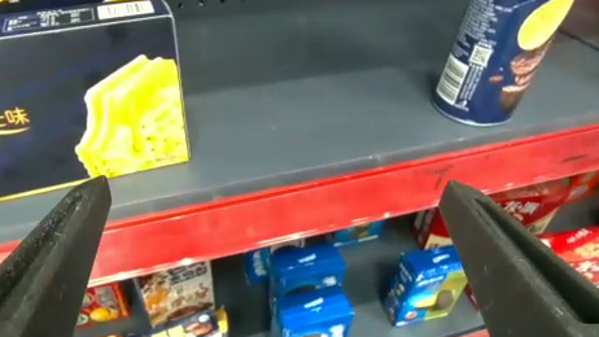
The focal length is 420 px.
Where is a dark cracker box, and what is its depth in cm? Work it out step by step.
Location: (21, 100)
Edge pixels: (8, 15), (29, 193)
Size in pixels = sqrt((29 - 8)**2 + (193 - 15)**2) = 179 px
Physical size ~ 10.6 cm
Depth = focal length * physical size / size in pixels = 420 * 10.6 / 179 = 24.9 cm
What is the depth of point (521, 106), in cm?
35.7
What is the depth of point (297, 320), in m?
0.53
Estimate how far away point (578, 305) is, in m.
0.08
